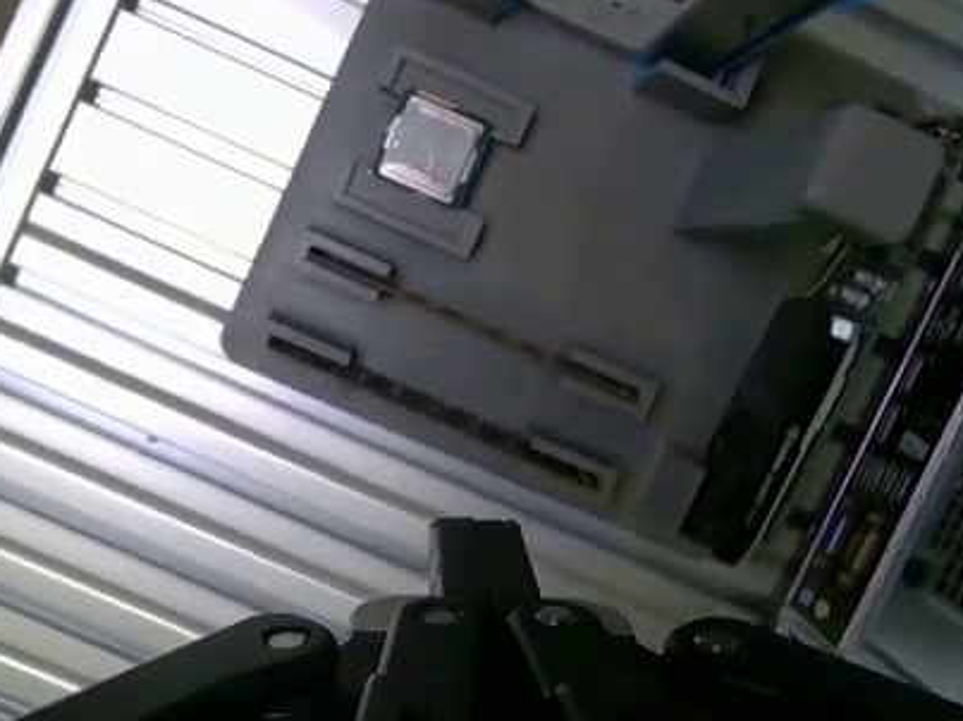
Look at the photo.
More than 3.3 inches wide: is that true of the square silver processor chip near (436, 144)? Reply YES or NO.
NO
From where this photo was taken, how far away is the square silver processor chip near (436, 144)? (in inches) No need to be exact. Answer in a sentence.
I'd estimate 14 inches.
